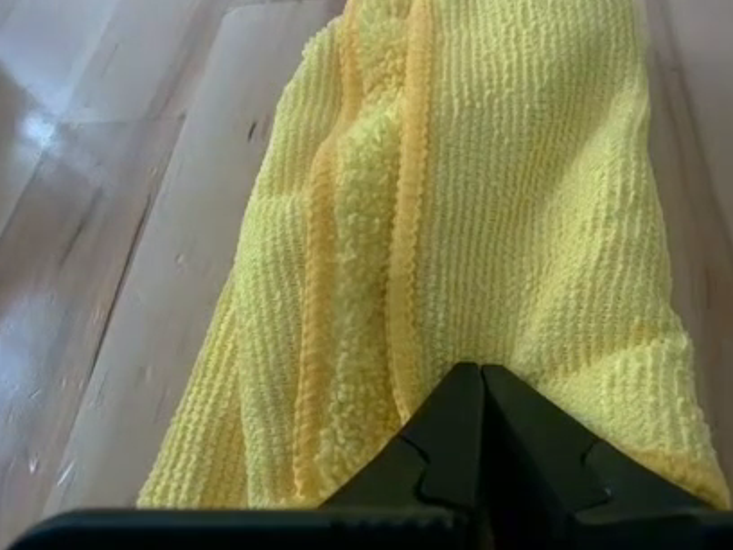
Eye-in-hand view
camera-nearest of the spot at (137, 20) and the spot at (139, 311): the spot at (139, 311)
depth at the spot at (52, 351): 142 millimetres
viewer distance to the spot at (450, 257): 105 millimetres
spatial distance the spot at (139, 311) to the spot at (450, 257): 78 millimetres
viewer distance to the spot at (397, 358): 101 millimetres
